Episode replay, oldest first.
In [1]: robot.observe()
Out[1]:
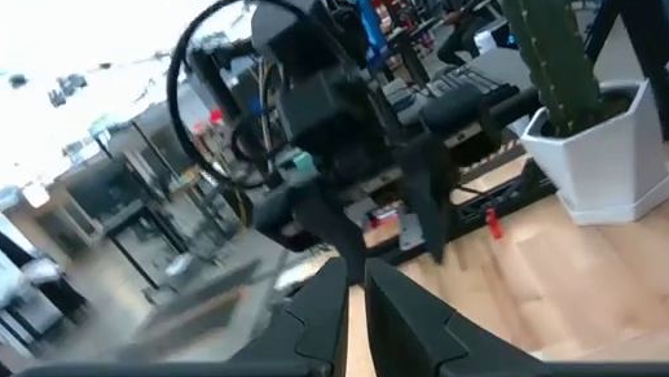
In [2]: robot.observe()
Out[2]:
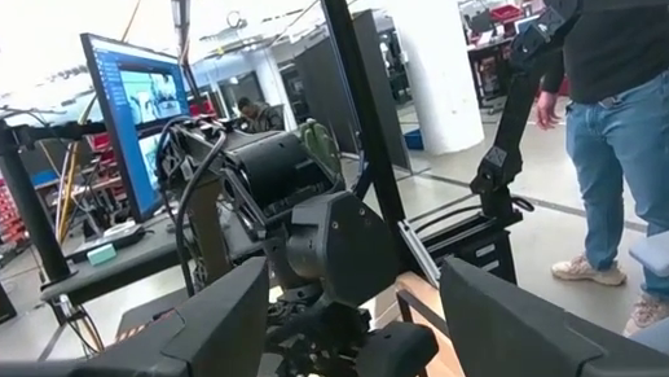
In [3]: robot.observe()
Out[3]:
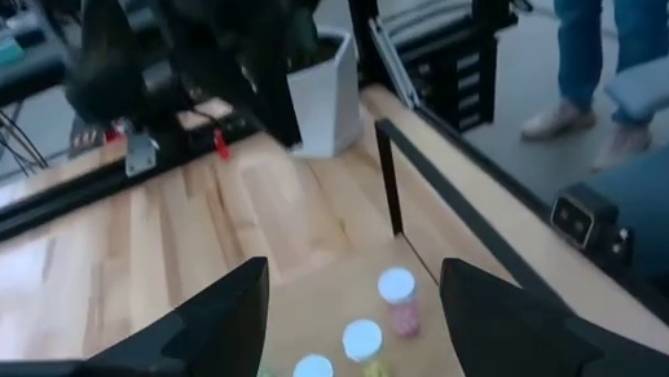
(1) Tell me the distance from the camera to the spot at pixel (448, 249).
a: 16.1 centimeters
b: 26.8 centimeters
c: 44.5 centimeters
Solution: c
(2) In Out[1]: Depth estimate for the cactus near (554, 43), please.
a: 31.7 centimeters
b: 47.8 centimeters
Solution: b
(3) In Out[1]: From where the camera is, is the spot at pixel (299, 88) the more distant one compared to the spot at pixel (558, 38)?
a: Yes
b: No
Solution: b
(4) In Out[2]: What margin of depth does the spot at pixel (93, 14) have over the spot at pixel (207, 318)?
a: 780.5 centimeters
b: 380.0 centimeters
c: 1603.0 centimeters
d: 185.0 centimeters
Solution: b
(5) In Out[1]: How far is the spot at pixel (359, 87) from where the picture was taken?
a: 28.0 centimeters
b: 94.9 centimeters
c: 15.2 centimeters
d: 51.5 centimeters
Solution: a
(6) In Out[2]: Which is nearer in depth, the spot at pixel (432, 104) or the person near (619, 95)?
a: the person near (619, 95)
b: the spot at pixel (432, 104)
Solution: a
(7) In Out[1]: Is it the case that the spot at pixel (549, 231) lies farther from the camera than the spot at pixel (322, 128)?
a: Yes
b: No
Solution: a
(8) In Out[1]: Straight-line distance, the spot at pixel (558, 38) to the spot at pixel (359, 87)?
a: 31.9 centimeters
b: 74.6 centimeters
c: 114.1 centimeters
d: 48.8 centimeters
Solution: a
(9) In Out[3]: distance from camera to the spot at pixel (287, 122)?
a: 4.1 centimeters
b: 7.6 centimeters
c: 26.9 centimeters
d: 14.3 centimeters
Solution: c
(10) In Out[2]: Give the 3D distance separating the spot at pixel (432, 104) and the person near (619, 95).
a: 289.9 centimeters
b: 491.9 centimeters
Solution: a
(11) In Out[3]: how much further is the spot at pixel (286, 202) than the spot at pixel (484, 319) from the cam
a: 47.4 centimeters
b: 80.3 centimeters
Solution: a
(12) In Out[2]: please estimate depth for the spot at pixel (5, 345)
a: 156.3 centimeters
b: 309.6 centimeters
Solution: b
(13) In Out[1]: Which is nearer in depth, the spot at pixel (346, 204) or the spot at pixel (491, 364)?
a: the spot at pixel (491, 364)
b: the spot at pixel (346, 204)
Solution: a
